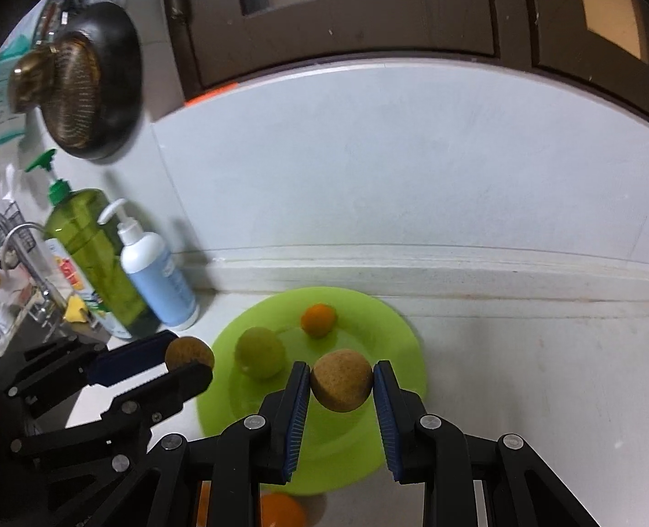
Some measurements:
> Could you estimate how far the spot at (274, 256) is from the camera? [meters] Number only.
0.340
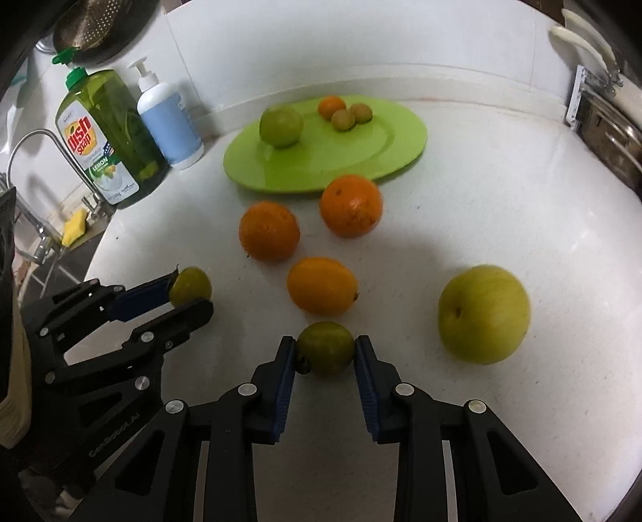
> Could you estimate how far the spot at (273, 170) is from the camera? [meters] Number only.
0.222
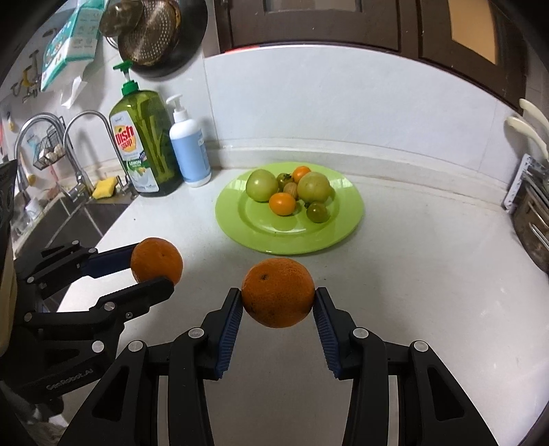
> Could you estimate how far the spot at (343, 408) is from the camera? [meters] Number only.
0.134
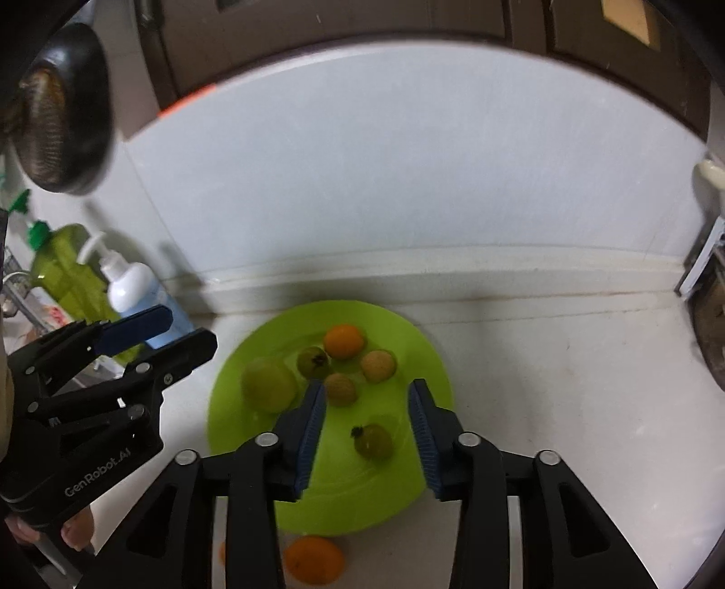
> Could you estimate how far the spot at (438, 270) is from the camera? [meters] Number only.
0.267
